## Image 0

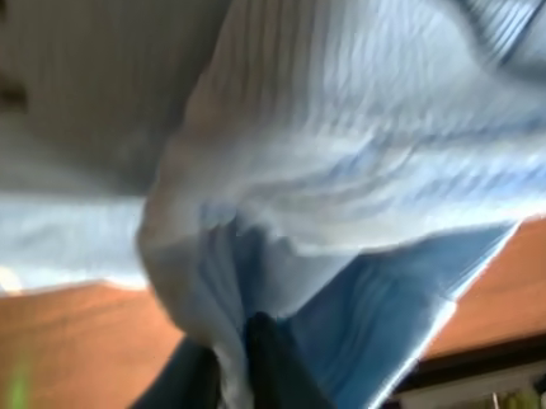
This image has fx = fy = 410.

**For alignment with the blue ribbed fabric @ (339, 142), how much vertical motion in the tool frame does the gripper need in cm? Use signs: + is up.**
5.0

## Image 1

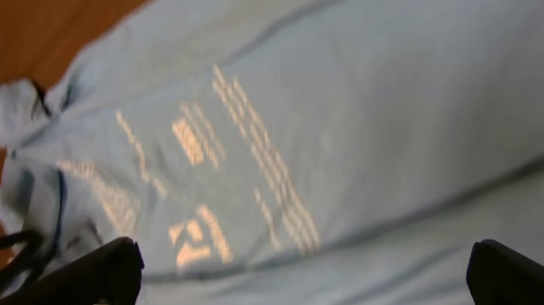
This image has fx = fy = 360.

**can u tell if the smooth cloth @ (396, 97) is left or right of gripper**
right

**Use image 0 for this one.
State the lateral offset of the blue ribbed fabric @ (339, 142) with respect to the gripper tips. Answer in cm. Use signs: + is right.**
1.7

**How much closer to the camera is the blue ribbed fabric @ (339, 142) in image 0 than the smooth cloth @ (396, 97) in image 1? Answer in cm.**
18.0

